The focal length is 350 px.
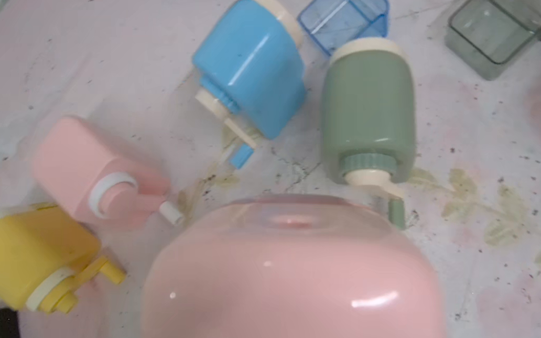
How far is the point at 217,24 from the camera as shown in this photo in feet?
0.819

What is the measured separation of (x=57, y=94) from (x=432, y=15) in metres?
0.376

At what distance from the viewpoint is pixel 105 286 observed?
1.041 ft

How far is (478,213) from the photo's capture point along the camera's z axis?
0.239 metres

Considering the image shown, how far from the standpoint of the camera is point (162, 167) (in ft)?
1.088

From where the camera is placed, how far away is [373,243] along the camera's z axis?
0.059 meters

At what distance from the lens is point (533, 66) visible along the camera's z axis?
0.835ft

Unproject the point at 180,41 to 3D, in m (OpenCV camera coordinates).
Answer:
(-0.088, -0.116, 0.363)

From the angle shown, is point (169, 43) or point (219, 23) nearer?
point (219, 23)

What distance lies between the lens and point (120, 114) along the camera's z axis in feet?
1.189

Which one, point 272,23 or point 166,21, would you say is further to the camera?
point 166,21

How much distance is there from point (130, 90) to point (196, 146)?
99 millimetres

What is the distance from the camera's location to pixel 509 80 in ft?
0.843

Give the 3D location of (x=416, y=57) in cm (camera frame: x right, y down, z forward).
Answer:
(11.8, -8.3, 28.4)

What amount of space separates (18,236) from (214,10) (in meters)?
0.248

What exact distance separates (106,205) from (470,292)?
25.8 cm

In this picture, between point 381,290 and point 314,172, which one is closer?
point 381,290

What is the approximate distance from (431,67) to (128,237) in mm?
291

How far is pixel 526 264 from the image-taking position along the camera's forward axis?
222mm

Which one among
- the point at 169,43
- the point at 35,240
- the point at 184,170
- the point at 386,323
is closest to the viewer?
the point at 386,323

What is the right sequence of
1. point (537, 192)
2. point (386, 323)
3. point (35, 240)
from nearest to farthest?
1. point (386, 323)
2. point (537, 192)
3. point (35, 240)

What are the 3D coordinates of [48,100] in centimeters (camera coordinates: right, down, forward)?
(-23.6, -6.7, 39.8)

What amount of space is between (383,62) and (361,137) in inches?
1.78
